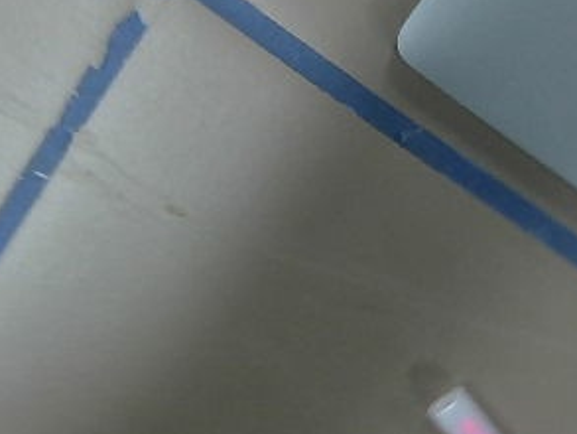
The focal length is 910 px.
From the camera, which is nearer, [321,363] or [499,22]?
[499,22]

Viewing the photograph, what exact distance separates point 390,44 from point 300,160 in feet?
0.197

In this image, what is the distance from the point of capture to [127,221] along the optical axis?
0.389 m

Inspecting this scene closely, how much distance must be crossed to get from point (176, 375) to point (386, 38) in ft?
0.562

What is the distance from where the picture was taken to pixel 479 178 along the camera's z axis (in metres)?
0.375

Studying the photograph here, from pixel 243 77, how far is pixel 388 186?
0.075 meters

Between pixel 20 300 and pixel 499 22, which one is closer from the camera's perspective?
pixel 499 22

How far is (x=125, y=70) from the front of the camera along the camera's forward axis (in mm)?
375

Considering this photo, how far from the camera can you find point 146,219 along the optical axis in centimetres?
38.8

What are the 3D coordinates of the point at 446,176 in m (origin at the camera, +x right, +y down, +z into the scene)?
(0.065, -0.017, 0.376)

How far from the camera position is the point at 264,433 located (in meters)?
0.406

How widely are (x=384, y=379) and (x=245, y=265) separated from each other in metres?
0.079

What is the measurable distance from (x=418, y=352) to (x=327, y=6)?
5.92 inches

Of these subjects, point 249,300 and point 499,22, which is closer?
point 499,22

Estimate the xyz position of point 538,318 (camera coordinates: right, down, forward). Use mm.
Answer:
(106, 43, 385)

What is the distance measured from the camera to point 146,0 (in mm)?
369

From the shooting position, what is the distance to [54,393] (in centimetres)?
40.8

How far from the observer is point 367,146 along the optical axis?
375 mm

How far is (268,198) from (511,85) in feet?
0.355

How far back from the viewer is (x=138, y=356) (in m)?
0.402

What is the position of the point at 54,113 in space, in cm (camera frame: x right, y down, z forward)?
(-9.8, -4.3, 38.2)
